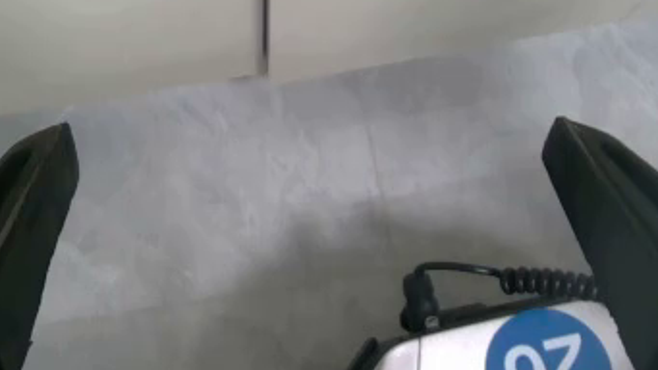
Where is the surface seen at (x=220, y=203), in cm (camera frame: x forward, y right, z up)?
(73.5, -13.0, -2.3)

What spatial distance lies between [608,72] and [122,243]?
0.639 metres

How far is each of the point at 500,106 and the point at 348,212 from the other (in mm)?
234

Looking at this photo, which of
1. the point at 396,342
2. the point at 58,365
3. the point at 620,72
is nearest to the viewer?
the point at 396,342

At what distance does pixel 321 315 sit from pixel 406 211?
6.23 inches

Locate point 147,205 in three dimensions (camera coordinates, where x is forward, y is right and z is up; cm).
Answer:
(72.5, -21.6, -2.5)

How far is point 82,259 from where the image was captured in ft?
2.310

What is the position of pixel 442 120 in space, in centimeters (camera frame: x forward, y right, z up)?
(78.6, 13.6, 7.9)

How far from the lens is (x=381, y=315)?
72.5 cm

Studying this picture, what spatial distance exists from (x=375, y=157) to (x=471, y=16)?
8.17 inches

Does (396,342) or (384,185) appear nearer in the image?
(396,342)

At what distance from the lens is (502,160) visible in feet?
2.570

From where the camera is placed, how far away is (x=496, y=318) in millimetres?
505

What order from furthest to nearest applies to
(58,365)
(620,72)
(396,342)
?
1. (620,72)
2. (58,365)
3. (396,342)

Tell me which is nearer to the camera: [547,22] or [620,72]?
[547,22]

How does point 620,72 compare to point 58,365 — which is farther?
point 620,72

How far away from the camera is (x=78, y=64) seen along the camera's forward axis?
54.3 centimetres

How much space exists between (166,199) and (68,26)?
11.48 inches

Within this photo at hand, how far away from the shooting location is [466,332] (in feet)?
1.640

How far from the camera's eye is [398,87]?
0.790 meters

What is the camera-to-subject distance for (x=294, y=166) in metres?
0.754

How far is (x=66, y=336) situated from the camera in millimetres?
684

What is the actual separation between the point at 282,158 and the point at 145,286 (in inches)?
8.60
